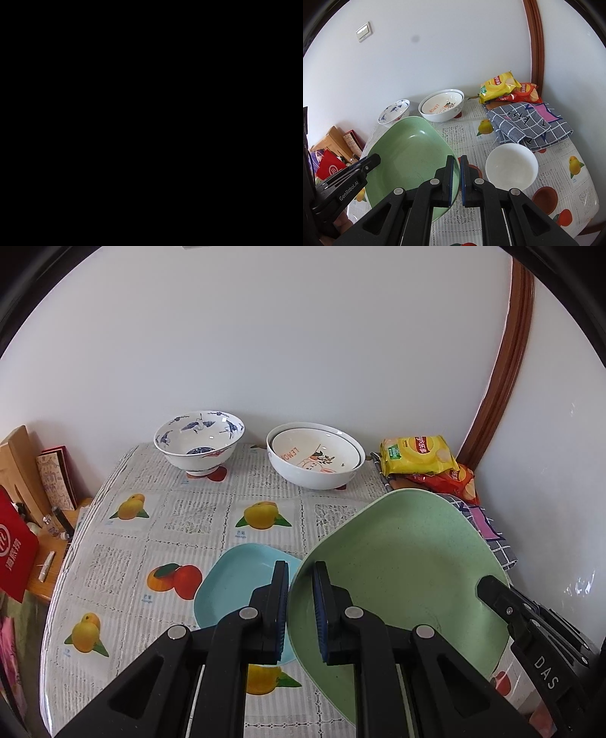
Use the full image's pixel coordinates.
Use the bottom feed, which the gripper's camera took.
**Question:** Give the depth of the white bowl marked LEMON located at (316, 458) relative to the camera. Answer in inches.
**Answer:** It's roughly 19.9 inches from the lens.

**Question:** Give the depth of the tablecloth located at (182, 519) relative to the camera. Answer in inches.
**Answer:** It's roughly 13.7 inches from the lens.

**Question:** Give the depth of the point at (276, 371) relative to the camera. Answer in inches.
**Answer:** It's roughly 17.2 inches from the lens.

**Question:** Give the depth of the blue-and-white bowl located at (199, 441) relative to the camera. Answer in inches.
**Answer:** It's roughly 18.5 inches from the lens.

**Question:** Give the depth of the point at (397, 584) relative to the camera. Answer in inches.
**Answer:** It's roughly 5.4 inches from the lens.

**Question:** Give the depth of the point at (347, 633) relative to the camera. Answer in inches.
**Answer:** It's roughly 2.9 inches from the lens.

